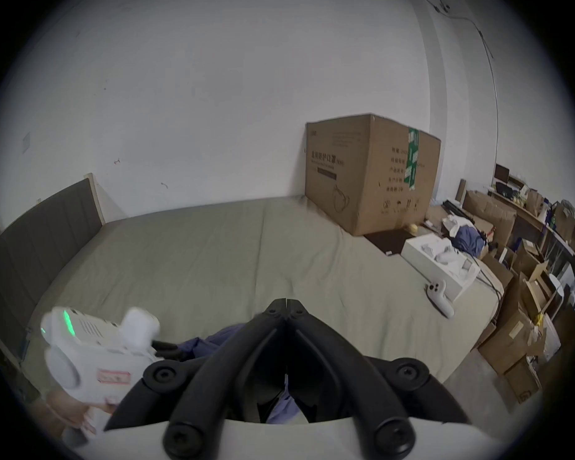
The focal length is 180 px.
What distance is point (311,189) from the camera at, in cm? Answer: around 109.1 centimetres
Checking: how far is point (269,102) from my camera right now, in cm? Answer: around 87.2 centimetres
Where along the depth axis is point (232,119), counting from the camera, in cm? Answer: around 86.5 centimetres
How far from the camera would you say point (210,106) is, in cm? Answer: around 79.0 centimetres
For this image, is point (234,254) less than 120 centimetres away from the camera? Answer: yep
